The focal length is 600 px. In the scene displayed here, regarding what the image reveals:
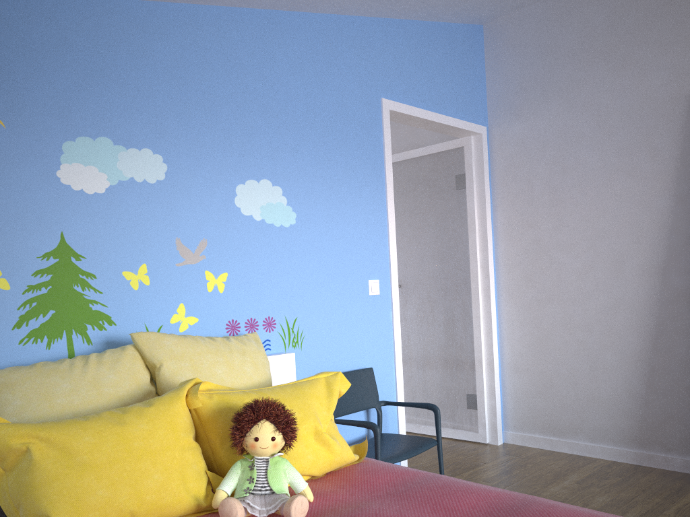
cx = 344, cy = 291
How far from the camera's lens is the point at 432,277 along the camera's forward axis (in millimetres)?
4251

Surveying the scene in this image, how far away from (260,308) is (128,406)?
3.45ft

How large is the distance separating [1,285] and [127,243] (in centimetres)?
46

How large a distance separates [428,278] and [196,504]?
2.91 m

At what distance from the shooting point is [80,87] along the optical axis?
85.2 inches

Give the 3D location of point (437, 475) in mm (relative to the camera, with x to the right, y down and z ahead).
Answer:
(308, 613, 1983)

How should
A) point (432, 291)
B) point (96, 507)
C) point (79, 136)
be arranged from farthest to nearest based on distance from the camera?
point (432, 291) → point (79, 136) → point (96, 507)

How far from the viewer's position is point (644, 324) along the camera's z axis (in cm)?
335

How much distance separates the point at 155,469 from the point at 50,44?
5.04ft

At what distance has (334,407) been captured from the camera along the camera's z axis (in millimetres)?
2061

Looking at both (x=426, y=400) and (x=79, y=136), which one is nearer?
(x=79, y=136)

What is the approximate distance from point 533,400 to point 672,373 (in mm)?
868

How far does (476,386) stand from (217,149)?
2414 millimetres

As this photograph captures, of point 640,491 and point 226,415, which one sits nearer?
point 226,415

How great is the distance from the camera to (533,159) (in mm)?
3801

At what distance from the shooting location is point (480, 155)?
3975mm

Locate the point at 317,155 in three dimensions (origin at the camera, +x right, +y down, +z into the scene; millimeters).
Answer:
(-135, -671, 2951)

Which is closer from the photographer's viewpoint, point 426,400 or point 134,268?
point 134,268

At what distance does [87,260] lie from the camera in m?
2.16

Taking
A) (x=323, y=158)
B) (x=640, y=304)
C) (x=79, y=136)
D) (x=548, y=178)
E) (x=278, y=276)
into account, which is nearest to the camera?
(x=79, y=136)

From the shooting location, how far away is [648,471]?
3274 millimetres

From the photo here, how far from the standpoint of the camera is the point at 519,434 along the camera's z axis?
12.9 feet

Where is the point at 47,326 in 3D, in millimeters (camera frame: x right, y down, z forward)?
(-1025, 120, 2056)
